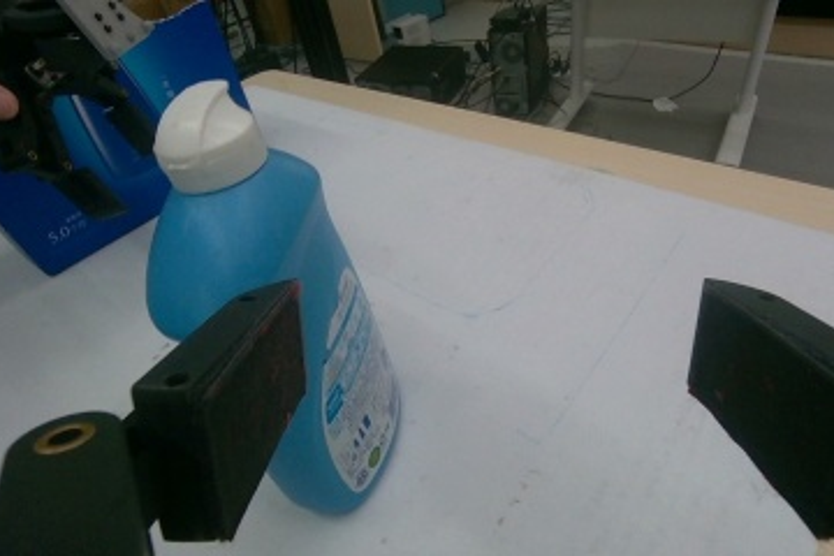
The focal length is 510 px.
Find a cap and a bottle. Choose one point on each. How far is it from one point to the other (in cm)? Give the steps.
Cap: at (209, 144), depth ≈ 15.7 cm
Bottle: at (244, 235), depth ≈ 17.1 cm
Gap in the image plane ≈ 2.8 cm
Depth gap = 17.1 − 15.7 = 1.4 cm
Total distance = √(gap in the image plane² + depth gap²) = √(2.8² + 1.4²) = 3.1 cm
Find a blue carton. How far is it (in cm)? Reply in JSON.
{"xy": [56, 223], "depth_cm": 49.1}
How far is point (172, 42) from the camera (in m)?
0.53
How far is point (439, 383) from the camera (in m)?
0.35
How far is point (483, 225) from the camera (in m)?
0.47
